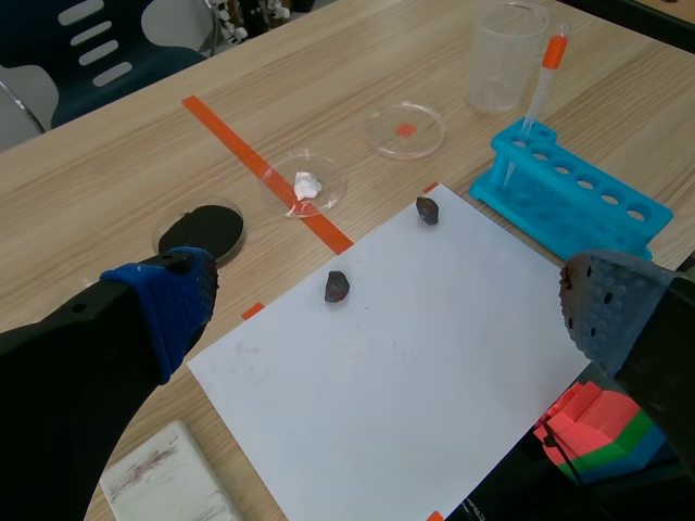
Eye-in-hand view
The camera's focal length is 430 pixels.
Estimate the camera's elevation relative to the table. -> 0.322 metres
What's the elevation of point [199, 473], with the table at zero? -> 0.015 metres
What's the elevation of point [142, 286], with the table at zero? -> 0.250 metres
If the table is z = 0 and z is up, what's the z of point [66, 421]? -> 0.254 metres
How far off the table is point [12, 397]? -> 0.266 metres
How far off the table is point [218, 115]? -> 0.000 metres
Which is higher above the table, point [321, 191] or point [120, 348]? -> point [120, 348]
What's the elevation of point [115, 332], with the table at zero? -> 0.252 metres
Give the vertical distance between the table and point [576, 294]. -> 0.230 metres
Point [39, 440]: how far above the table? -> 0.258 metres
